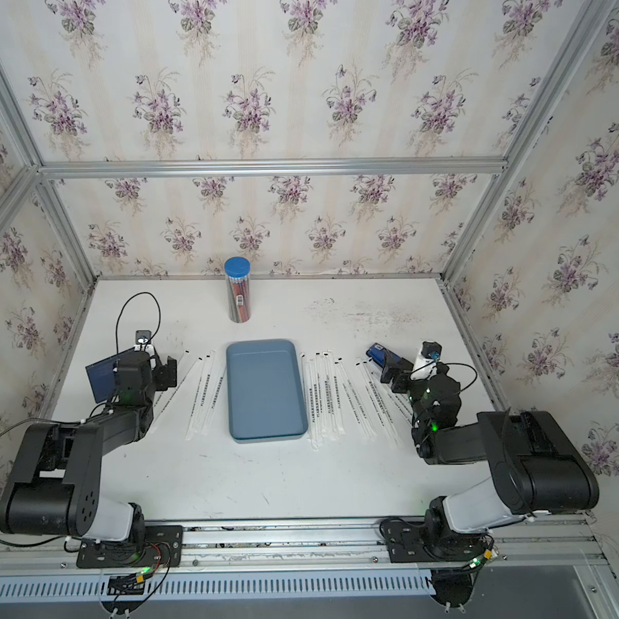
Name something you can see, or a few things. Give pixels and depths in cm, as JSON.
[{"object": "pencil tube with blue lid", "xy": [238, 269], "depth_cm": 97.8}]
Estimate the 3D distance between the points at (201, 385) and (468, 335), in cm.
81.0
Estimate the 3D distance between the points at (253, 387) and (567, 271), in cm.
77.4
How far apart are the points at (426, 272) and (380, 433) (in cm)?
64.1
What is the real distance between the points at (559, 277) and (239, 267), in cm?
75.0
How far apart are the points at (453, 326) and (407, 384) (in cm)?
39.9
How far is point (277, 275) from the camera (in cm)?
127.9
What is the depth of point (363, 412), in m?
0.934
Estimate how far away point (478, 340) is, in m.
1.138
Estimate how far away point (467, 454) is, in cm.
60.1
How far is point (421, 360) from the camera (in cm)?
79.1
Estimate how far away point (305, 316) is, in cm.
114.0
